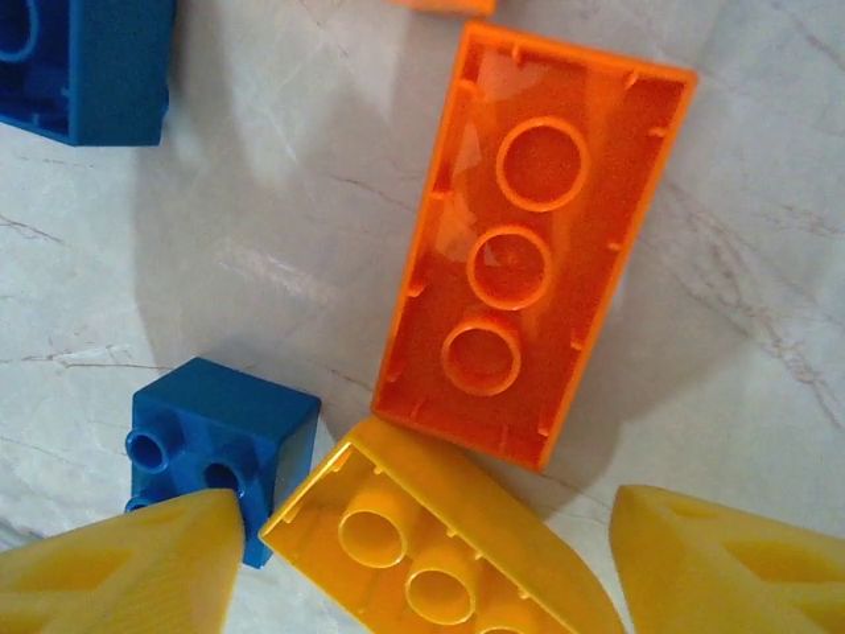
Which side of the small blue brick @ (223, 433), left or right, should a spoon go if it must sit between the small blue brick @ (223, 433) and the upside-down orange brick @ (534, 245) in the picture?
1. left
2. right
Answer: 2
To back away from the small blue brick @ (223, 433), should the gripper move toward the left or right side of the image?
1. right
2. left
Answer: 1
